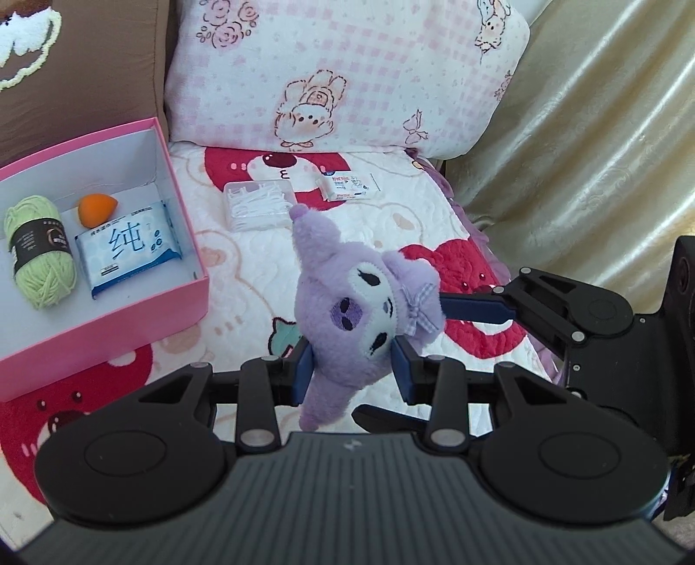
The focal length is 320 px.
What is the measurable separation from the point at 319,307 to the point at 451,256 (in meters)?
0.398

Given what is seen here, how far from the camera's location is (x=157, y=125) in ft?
0.907

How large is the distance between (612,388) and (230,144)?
49.1cm

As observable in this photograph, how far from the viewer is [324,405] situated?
0.151 metres

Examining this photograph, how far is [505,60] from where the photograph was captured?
1.598 feet

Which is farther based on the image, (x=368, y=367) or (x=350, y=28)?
(x=350, y=28)

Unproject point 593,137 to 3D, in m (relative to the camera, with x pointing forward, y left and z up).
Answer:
(0.554, -0.569, 0.305)

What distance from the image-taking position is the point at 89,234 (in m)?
0.280

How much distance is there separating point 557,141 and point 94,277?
0.940 metres

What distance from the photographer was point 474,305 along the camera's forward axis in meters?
0.189

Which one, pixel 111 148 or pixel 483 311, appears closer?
pixel 483 311

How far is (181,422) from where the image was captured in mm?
59

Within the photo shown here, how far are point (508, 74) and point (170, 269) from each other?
0.695m

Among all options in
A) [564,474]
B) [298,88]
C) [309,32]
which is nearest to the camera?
[564,474]

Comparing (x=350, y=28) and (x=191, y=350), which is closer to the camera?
(x=191, y=350)

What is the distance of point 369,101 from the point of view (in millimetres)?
466

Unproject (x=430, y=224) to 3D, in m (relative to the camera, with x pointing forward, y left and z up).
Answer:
(0.525, -0.133, 0.072)

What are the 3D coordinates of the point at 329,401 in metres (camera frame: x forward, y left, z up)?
(0.151, 0.010, -0.066)

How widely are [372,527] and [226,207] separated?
389 mm

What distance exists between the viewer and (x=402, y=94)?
1.579 ft

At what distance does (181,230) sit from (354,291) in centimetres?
21.5

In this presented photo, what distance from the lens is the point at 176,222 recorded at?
30.2cm

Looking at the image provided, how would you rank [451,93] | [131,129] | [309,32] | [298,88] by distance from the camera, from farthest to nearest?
[451,93], [298,88], [309,32], [131,129]
